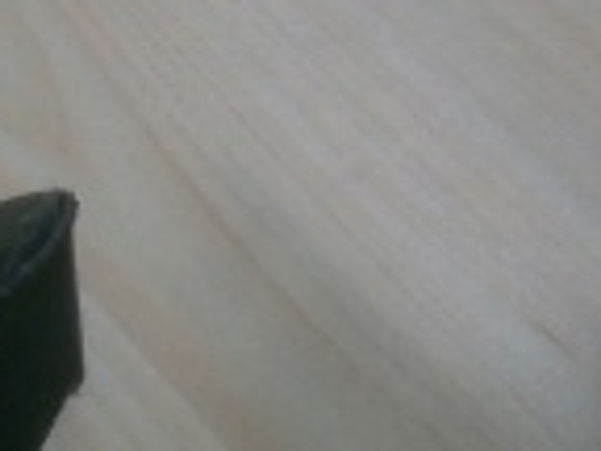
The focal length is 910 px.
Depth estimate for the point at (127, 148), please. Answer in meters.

0.137

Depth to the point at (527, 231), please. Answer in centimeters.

12.6

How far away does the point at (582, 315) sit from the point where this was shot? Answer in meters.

0.121

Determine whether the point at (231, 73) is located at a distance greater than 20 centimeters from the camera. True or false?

False.

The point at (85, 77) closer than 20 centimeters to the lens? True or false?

True.

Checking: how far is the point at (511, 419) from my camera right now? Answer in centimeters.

11.7

